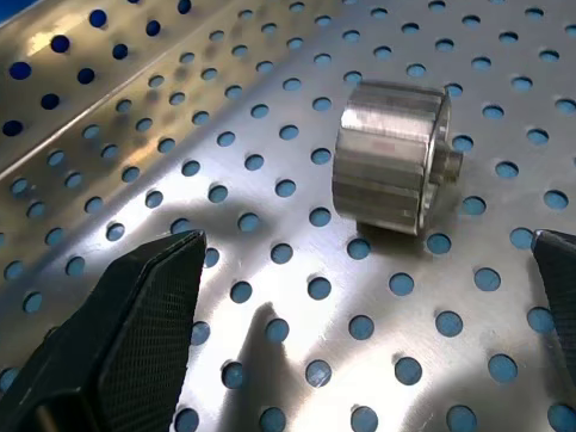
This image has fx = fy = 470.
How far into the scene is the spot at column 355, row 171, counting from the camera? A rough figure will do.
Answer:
5 inches
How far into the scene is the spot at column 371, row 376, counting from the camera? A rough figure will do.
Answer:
4 inches
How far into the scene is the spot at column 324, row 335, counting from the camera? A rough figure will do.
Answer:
5 inches
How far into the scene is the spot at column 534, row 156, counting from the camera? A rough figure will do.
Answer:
5 inches
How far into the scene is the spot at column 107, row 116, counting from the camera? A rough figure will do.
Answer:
7 inches
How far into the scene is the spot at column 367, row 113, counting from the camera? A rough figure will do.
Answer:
5 inches
